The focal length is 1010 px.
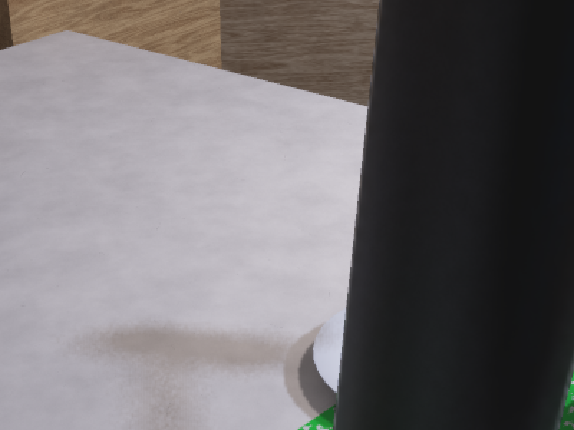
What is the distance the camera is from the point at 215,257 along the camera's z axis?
0.898 metres

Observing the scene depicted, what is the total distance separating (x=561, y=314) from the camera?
0.297m

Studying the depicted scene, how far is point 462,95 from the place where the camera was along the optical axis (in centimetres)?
25.9

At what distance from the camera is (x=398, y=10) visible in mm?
268

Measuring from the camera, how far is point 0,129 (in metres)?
1.167

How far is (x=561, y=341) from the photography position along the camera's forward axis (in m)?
0.305

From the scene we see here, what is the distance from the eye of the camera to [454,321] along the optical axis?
29.3cm

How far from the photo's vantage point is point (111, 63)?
54.31 inches

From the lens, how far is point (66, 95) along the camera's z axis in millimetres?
1269
